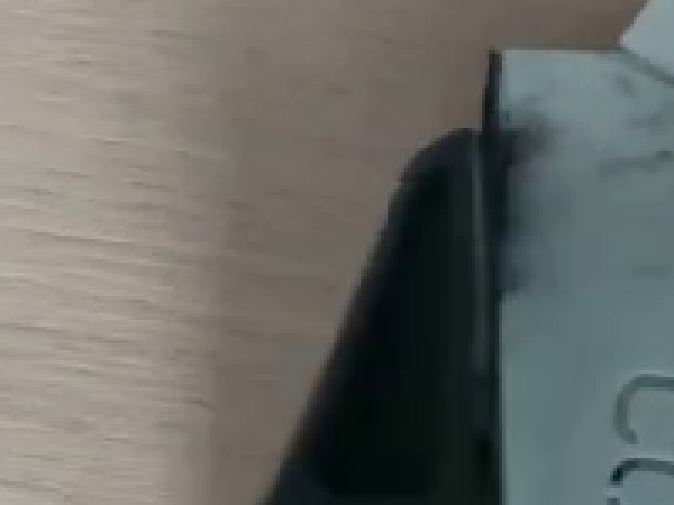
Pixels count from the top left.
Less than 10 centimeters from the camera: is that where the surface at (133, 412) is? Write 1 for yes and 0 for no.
0
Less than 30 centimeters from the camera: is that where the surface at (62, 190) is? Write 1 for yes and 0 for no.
1
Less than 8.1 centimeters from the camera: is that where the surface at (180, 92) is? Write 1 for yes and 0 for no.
0
